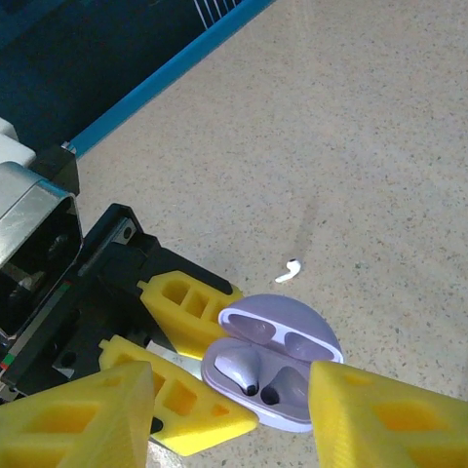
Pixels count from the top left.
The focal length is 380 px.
<question>Which object would measure longer with a ruler, the lid or the pale earbud at pixel (237, 363)?</question>
<answer>The lid.</answer>
<question>Using the white earbud at pixel (293, 265) as the anchor, which vertical direction in the image is the pale earbud at pixel (237, 363)? Answer up or down.</question>
<answer>Down.</answer>
<question>To get the white earbud at pixel (293, 265) over to the pale purple case at pixel (292, 336), would it have to move closer to the camera or farther from the camera?</question>
<answer>Closer.</answer>
<question>If the lid at pixel (272, 321) marks the destination, how far should the white earbud at pixel (293, 265) travel left/right, up/down and forward/back as the camera sees it? Measure in centimetres.</question>
<answer>5.3 cm left; 0.2 cm down; 25.1 cm back.</answer>
<question>When the pale earbud at pixel (237, 363) is moved over to the white earbud at pixel (293, 265), does it end up farther from the camera or closer to it?</question>
<answer>Farther.</answer>
